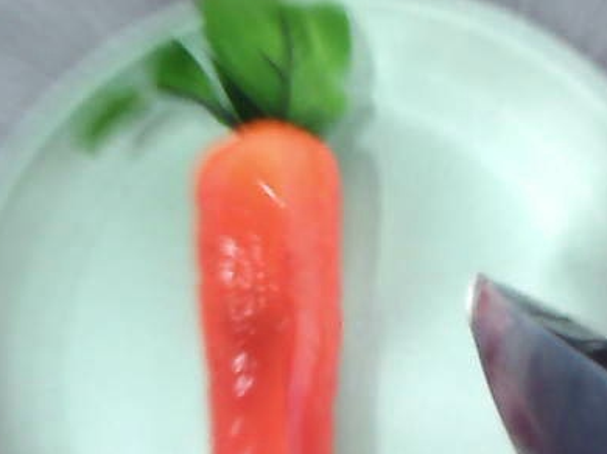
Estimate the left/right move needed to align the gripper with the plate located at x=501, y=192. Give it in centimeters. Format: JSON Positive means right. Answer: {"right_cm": 7.3}
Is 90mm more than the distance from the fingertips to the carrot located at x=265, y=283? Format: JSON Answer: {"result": true}
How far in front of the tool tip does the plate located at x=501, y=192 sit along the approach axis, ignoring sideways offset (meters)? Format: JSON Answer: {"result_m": 0.058}
